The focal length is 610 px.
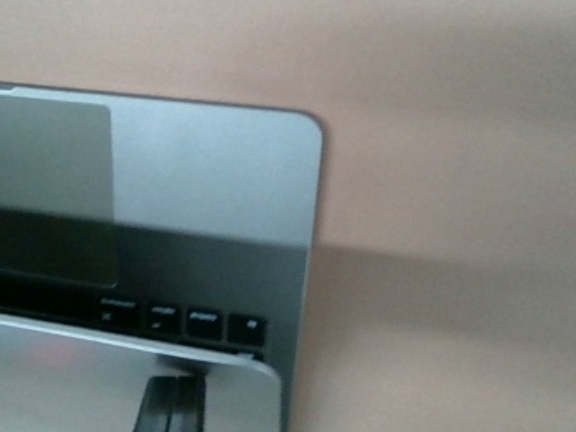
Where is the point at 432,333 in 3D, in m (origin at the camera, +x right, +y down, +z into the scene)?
(0.061, 0.050, 0.272)

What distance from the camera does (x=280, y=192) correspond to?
24.3 cm

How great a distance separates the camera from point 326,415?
0.978ft

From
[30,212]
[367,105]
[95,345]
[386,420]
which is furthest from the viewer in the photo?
[386,420]

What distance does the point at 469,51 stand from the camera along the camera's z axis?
8.73 inches

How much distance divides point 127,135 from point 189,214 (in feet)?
0.134

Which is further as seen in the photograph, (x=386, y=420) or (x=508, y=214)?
(x=386, y=420)

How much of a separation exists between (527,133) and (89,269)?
18.7cm

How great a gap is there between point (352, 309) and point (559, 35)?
13.3 cm

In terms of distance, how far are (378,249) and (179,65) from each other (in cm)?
11.0

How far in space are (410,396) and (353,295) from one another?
5.8 cm

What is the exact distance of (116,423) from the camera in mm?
196

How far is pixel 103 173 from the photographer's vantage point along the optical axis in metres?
0.247

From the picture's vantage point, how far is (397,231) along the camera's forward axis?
254mm

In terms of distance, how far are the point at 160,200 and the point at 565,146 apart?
0.509 feet

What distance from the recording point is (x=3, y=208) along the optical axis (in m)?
0.259

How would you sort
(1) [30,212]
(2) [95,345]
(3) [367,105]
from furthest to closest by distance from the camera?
1. (1) [30,212]
2. (3) [367,105]
3. (2) [95,345]

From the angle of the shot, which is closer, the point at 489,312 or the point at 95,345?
the point at 95,345

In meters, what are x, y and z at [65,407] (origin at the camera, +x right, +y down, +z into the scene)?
(-0.073, 0.063, 0.195)

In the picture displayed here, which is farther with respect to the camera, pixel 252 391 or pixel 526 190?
pixel 526 190

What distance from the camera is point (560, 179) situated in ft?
0.782

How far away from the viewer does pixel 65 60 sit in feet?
0.776

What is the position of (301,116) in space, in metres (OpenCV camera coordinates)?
(0.005, -0.037, 0.230)
